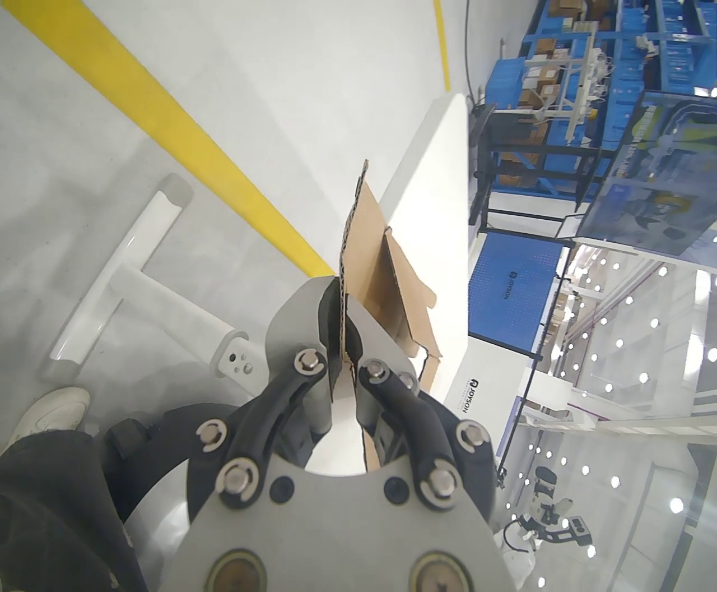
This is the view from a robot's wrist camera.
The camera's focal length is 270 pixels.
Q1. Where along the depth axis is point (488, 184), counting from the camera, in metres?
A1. 2.583 metres.

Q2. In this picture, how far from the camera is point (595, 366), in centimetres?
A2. 468.2 centimetres.

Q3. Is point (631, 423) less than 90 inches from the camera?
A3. Nope.

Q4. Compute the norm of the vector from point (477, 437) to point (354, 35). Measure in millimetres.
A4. 1245 millimetres.

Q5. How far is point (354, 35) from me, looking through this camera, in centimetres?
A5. 87.1 centimetres.

